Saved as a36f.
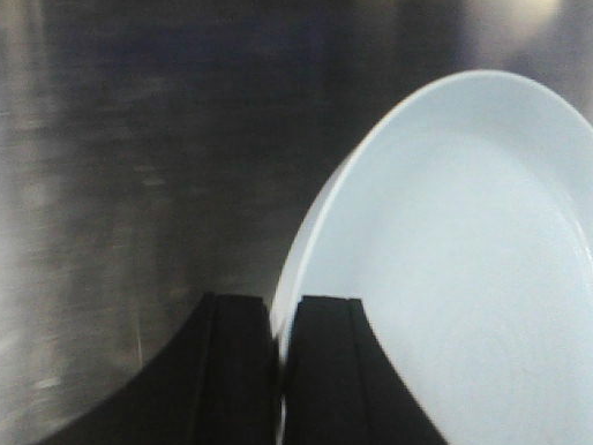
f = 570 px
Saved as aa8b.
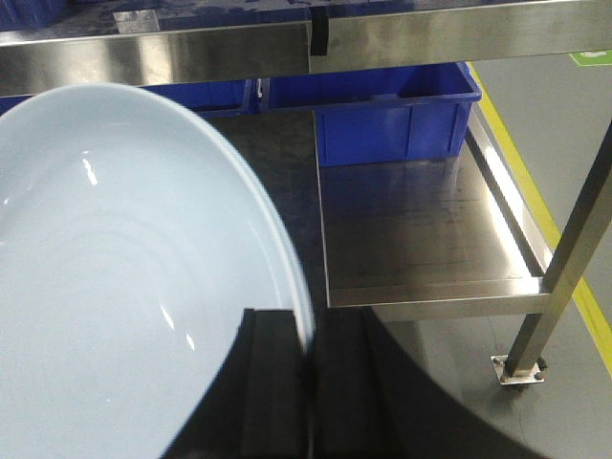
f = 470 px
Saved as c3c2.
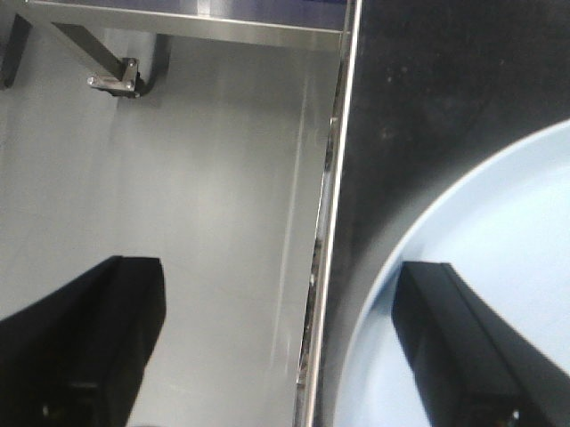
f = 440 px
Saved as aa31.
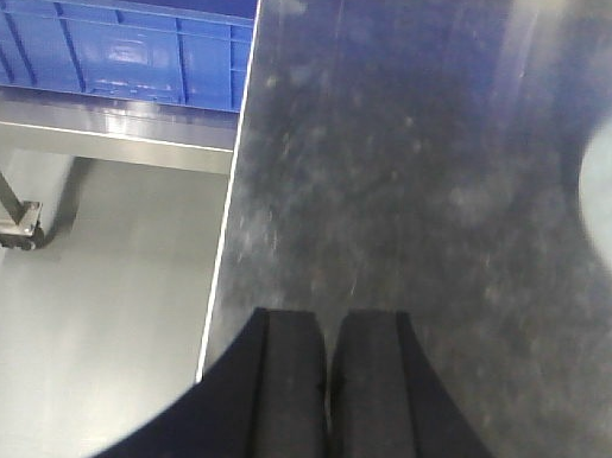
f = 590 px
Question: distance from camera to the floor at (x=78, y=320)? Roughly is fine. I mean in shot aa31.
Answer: Around 1.13m

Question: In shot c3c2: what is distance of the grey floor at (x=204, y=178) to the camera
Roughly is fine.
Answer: Around 1.00m

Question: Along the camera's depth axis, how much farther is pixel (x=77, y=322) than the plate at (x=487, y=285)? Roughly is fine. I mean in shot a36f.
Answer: Around 0.05m

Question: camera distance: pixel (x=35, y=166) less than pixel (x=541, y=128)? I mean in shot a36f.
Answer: No

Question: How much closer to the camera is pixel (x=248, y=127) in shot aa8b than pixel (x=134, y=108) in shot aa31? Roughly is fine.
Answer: 0.29m

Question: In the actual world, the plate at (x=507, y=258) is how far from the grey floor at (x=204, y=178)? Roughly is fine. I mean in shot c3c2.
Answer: Around 0.89m

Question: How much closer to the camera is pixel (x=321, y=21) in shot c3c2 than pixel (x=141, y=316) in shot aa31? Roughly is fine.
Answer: 0.58m

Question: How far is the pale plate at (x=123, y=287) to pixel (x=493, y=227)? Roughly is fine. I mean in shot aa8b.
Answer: Around 0.94m

